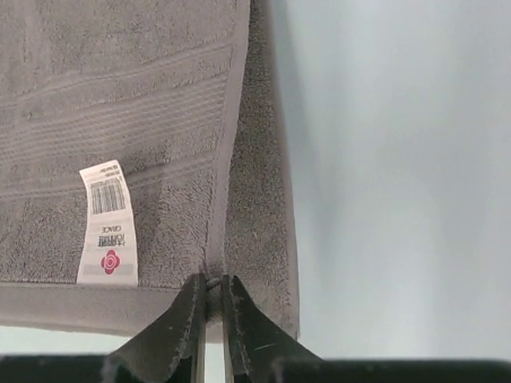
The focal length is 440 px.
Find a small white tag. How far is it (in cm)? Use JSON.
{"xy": [106, 223], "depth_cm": 19.2}
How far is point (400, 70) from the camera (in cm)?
21.4
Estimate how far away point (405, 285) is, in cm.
23.2
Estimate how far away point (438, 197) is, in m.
0.218
